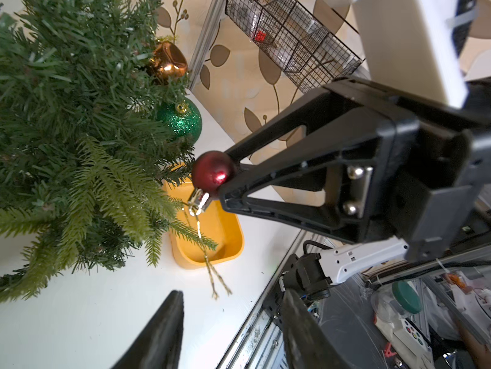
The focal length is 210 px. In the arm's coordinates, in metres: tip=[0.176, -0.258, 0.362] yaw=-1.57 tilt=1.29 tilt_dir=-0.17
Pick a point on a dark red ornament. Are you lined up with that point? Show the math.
Dark red ornament: at (214, 168)
Where the gripper would land, going straight down: (119, 367)
Offset right in the picture ≈ -0.022 m (measured in the arm's xy plane; from this camera angle, the point appears right of the landing spot)
Offset up in the picture ≈ 0.060 m
Picture right, in the arm's axes = (cos(yaw), sin(yaw)) = (cos(-1.57), sin(-1.57)) = (0.001, -1.000)
Picture up, in the arm's axes = (-sin(yaw), cos(yaw)) = (1.000, 0.001)
Move = offset right × picture right + offset up × picture up = -0.022 × (0.001, -1.000) + 0.060 × (1.000, 0.001) = (0.060, 0.022) m
Target = tip + move = (0.176, -0.258) + (0.060, 0.022) = (0.236, -0.236) m
Distance to move = √(0.060² + 0.022²) = 0.064 m
Lined up (within 0.02 m)? 0.064 ≥ 0.02, so no
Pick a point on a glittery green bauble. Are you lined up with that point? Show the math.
Glittery green bauble: at (180, 114)
Where the gripper would land, going straight down: (119, 367)
Offset right in the picture ≈ -0.048 m (measured in the arm's xy plane; from this camera angle, the point appears right of the landing spot)
Offset up in the picture ≈ 0.164 m
Picture right, in the arm's axes = (cos(yaw), sin(yaw)) = (cos(-1.57), sin(-1.57)) = (0.001, -1.000)
Picture up, in the arm's axes = (-sin(yaw), cos(yaw)) = (1.000, 0.001)
Move = offset right × picture right + offset up × picture up = -0.048 × (0.001, -1.000) + 0.164 × (1.000, 0.001) = (0.164, 0.048) m
Target = tip + move = (0.176, -0.258) + (0.164, 0.048) = (0.340, -0.210) m
Distance to move = √(0.164² + 0.048²) = 0.171 m
Lined up (within 0.02 m)? 0.171 ≥ 0.02, so no
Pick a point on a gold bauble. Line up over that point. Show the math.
Gold bauble: at (168, 60)
Where the gripper would land, going straight down: (119, 367)
Offset right in the picture ≈ -0.073 m (measured in the arm's xy plane; from this camera angle, the point appears right of the landing spot)
Offset up in the picture ≈ 0.171 m
Picture right, in the arm's axes = (cos(yaw), sin(yaw)) = (cos(-1.57), sin(-1.57)) = (0.001, -1.000)
Picture up, in the arm's axes = (-sin(yaw), cos(yaw)) = (1.000, 0.001)
Move = offset right × picture right + offset up × picture up = -0.073 × (0.001, -1.000) + 0.171 × (1.000, 0.001) = (0.171, 0.073) m
Target = tip + move = (0.176, -0.258) + (0.171, 0.073) = (0.347, -0.185) m
Distance to move = √(0.171² + 0.073²) = 0.186 m
Already lined up (within 0.02 m)? 0.186 ≥ 0.02, so no
